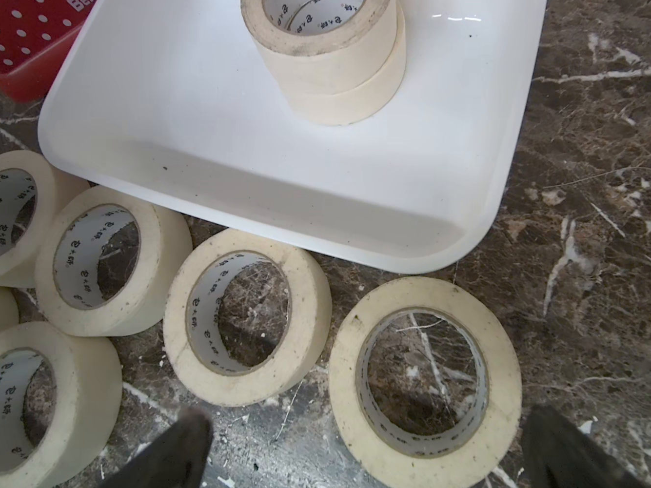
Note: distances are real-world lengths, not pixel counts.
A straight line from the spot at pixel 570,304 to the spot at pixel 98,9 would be 43.4 cm long.
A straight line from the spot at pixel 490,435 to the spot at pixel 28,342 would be 34.2 cm long.
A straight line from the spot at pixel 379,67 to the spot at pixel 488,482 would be 28.0 cm long.
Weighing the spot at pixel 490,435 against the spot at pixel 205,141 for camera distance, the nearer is the spot at pixel 490,435.
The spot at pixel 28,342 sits 29.0 cm from the camera.
